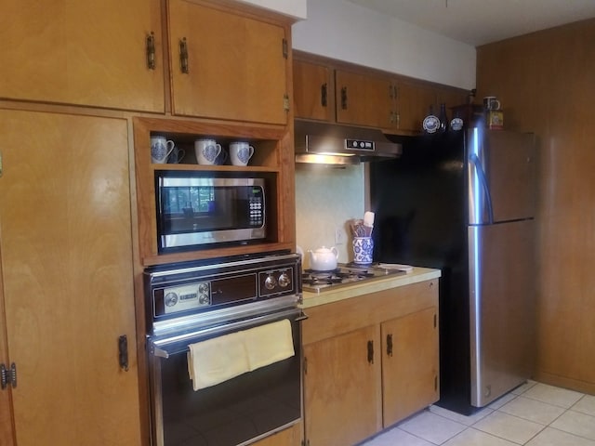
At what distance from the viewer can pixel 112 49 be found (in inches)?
55.4

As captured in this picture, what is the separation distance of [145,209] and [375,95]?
1726 millimetres

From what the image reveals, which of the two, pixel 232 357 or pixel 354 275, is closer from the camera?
pixel 232 357

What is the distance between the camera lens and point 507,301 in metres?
2.82

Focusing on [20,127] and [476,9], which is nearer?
[20,127]

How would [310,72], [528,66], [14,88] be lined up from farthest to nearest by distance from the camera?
[528,66]
[310,72]
[14,88]

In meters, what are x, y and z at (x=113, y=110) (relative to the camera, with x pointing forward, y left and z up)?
(1.43, 0.59, 0.36)

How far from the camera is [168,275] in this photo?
150 centimetres

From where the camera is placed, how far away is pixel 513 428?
2.56 m

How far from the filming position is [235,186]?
5.85 feet

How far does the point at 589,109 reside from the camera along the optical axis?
291 centimetres

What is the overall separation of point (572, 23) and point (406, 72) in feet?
3.83

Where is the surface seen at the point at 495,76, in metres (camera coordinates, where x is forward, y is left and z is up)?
(3.31, -1.48, 1.09)

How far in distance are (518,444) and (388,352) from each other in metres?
0.85

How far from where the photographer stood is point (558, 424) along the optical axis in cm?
261

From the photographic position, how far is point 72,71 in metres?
1.33

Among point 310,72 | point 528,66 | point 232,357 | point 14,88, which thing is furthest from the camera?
point 528,66

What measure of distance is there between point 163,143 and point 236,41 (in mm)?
492

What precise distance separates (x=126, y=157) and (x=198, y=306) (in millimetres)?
564

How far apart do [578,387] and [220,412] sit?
2642 millimetres

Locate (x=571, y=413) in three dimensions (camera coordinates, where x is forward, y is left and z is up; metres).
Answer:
(2.73, -1.68, -1.17)

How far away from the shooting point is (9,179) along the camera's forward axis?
1246 millimetres

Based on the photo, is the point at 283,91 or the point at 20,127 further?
the point at 283,91
